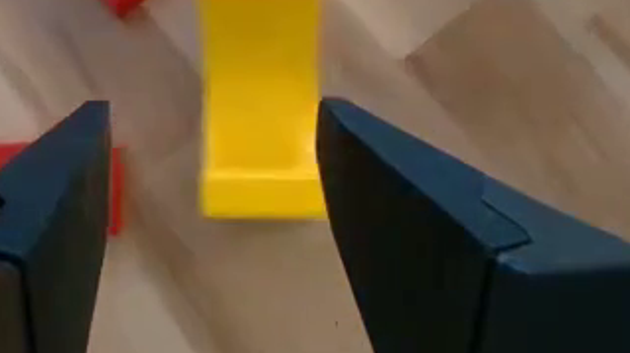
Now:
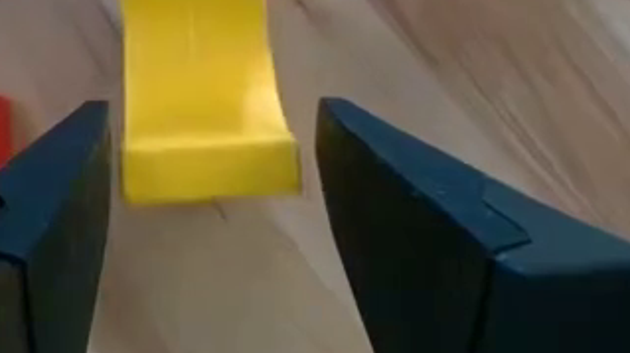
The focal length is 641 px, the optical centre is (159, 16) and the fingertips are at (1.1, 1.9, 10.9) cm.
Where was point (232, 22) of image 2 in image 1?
[291, 86]
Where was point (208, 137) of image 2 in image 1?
[271, 170]
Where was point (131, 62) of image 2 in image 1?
[212, 115]
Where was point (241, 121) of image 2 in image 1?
[297, 159]
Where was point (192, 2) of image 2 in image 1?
[262, 71]
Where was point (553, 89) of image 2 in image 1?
[558, 137]
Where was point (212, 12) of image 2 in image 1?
[275, 78]
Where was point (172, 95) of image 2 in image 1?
[243, 139]
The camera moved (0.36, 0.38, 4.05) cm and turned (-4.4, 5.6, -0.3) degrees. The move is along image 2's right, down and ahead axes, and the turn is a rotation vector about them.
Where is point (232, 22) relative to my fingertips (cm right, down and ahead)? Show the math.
Same point in image 1: (291, 86)
Lens distortion: small
Corrected for the turn = (291, 86) rotated by (4.4, -5.6, 0.3) degrees = (226, 36)
Shift in y = 36 − 22 = 14 px
Pixels from centre = 36 − 16 = 20 px
Depth = (focal length × move down − pixels from centre × move ahead) / shift = (641 × 0.38 − 20 × 4.05) / 14 = (243.58 − 81) / 14 = 162.58 / 14 = 11.6 cm
Right of the camera = (x − centre x) × depth / focal length = (232 − 159) × 11.6 / 641 = 1.3 cm
Down from the camera = (y − centre y) × depth / focal length = (22 − 16) × 11.6 / 641 = 0.1 cm
Offset = (right, down, depth) − fingertips = (1.3, 0.1, 11.6) − (1.1, 1.9, 10.9) = (0.2, -1.8, 0.7) cm
Would closing now pinch that exact spot? maybe
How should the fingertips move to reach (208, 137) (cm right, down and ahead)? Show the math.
Same point in image 1: (271, 170)
Lens distortion: small, but the point shifts too little to triangulate reliably
Depth ≈ 10.8 cm
Right of the camera = (x − centre x) × depth / focal length = (208 − 159) × 10.8 / 641 = 0.8 cm
Down from the camera = (y − centre y) × depth / focal length = (137 − 16) × 10.8 / 641 = 2.0 cm
Offset = (right, down, depth) − fingertips = (0.8, 2.0, 10.8) − (1.1, 1.9, 10.9) = (-0.3, 0.1, -0.1) cm
Would closing now pinch that exact spot? yes
